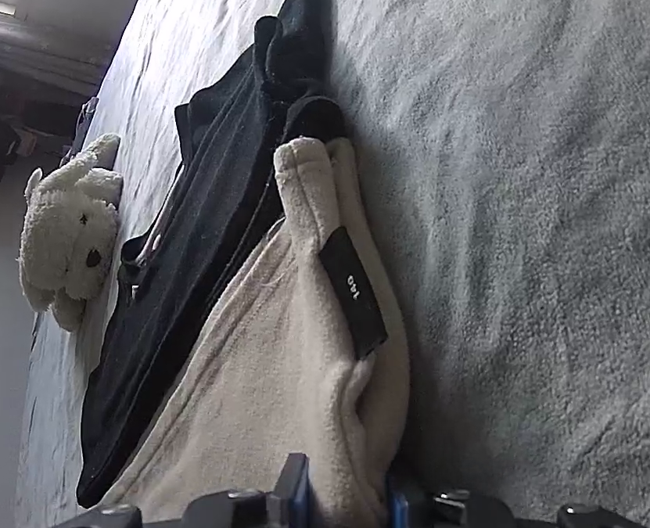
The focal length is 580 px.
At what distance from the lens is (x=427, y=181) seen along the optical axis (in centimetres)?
16.7

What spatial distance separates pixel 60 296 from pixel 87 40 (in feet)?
7.223

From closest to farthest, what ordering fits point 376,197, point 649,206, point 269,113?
point 649,206 < point 376,197 < point 269,113

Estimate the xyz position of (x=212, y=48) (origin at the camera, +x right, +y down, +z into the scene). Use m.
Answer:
(-0.094, -0.182, 0.460)

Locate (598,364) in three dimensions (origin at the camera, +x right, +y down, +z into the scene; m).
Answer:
(0.055, 0.019, 0.106)

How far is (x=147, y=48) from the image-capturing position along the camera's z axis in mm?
845

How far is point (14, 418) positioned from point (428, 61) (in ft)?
7.141

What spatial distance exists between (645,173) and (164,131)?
492 mm

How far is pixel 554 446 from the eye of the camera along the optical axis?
0.360 ft

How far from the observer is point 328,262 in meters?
0.151

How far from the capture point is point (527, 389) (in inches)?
4.73

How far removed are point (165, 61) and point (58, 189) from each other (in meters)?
0.197

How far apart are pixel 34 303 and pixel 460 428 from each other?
65.5 centimetres

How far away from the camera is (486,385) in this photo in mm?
130

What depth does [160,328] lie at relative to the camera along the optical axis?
0.327 m

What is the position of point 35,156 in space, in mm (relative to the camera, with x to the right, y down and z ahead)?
(-1421, -562, 2591)

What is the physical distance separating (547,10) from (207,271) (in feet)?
0.617

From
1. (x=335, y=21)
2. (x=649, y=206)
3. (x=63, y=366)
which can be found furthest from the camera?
(x=63, y=366)

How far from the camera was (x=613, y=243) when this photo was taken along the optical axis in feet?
0.359

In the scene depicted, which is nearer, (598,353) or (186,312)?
(598,353)

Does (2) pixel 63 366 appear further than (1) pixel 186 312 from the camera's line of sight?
Yes

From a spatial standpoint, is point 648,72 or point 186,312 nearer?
point 648,72

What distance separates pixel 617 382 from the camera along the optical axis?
0.101 meters
